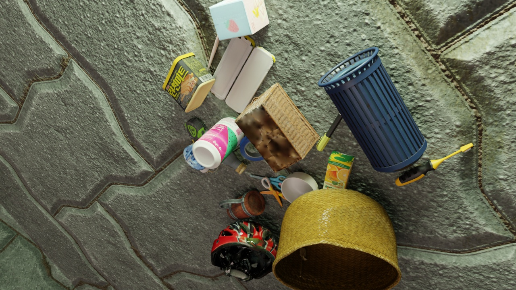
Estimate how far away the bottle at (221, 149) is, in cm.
112.3
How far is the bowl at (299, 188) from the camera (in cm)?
106.1
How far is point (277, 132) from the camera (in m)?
0.900
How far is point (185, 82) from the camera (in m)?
0.985
